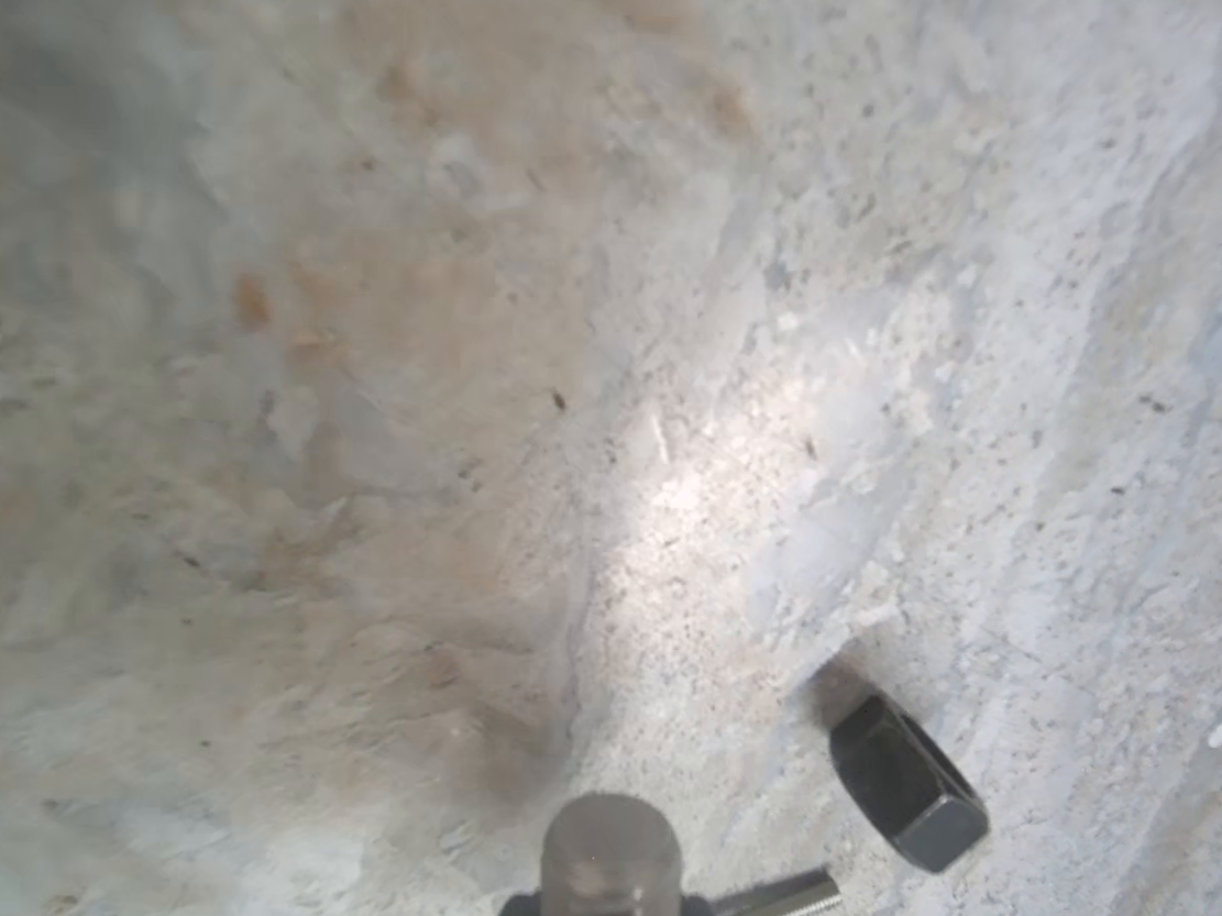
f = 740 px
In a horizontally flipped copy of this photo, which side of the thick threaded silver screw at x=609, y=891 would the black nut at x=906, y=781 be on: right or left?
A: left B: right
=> A: left
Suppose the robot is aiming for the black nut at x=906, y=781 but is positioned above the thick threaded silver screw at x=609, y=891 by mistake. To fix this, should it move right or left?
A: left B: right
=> B: right
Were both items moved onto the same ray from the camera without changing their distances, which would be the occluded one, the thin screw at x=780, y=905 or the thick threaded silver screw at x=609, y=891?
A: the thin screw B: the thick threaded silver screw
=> A: the thin screw
